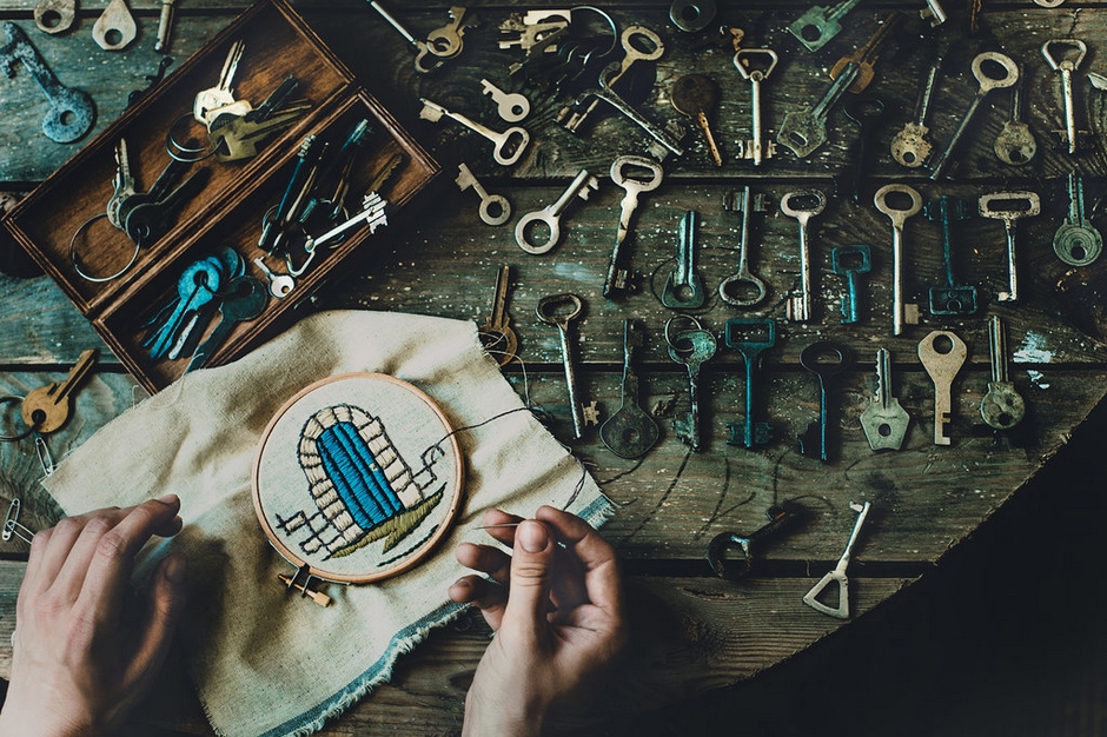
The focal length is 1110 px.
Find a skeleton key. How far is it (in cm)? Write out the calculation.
Pixel: (897, 250)
Endpoints: (896, 184), (901, 332)
Size in pixels = √((901 - 896)² + (332 - 184)²) = 148 px
Physical size ≈ 7.5 cm
Depth = focal length × physical size / size in pixels = 1110 × 7.5 / 148 = 56.2 cm
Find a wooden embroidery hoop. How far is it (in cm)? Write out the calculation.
Pixel: (413, 459)
Endpoints: (258, 513), (451, 426)
Size in pixels = √((451 - 258)² + (513 - 426)²) = 212 px
Physical size ≈ 10.6 cm
Depth = focal length × physical size / size in pixels = 1110 × 10.6 / 212 = 55.5 cm
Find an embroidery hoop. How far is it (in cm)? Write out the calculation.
Pixel: (300, 490)
Endpoints: (267, 537), (439, 410)
Size in pixels = √((439 - 267)² + (537 - 410)²) = 214 px
Physical size ≈ 10.6 cm
Depth = focal length × physical size / size in pixels = 1110 × 10.6 / 214 = 55.0 cm
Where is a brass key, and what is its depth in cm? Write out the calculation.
Pixel: (55, 398)
Endpoints: (31, 427), (95, 350)
Size in pixels = √((95 - 31)² + (427 - 350)²) = 100 px
Physical size ≈ 5.2 cm
Depth = focal length × physical size / size in pixels = 1110 × 5.2 / 100 = 57.7 cm
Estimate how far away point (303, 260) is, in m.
0.572
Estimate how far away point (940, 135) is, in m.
0.577
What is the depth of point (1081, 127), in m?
0.572
